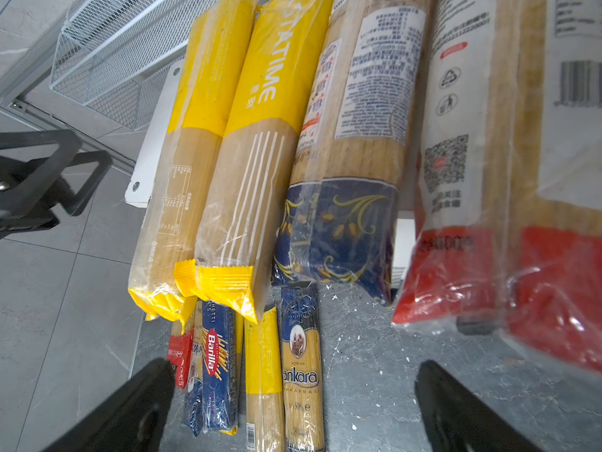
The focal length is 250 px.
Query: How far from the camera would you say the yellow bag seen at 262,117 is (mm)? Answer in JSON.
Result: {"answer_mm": 180}
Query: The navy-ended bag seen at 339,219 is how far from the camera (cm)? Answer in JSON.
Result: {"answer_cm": 13.4}
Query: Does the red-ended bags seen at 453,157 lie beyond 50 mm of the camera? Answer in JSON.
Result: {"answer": true}
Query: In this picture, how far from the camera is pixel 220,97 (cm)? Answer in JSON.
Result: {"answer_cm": 22.0}
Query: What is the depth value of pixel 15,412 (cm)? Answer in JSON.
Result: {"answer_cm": 55.6}
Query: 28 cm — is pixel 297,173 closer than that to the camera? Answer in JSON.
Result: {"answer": true}
